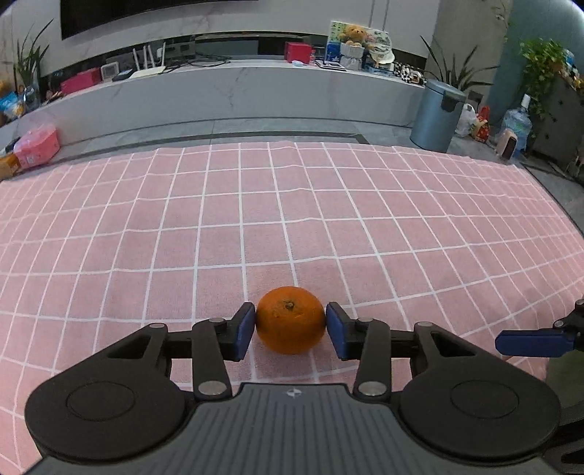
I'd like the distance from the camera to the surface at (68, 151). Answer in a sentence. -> The distance from the camera to the surface at (68, 151) is 115.2 centimetres.
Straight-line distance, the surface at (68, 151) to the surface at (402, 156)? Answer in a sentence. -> The distance from the surface at (68, 151) to the surface at (402, 156) is 176.7 centimetres.
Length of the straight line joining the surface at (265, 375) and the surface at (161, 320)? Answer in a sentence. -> The distance from the surface at (265, 375) to the surface at (161, 320) is 8.4 centimetres.
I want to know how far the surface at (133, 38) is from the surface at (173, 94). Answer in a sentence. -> As the crow flies, the surface at (133, 38) to the surface at (173, 94) is 53.6 centimetres.
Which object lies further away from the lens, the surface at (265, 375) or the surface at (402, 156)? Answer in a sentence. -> Between the surface at (402, 156) and the surface at (265, 375), the one that lies farther from the camera is the surface at (402, 156).
